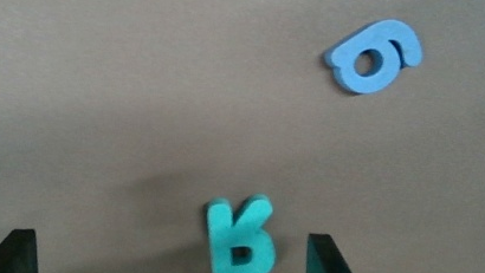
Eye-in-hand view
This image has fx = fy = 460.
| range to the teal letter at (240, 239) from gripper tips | 31 mm |
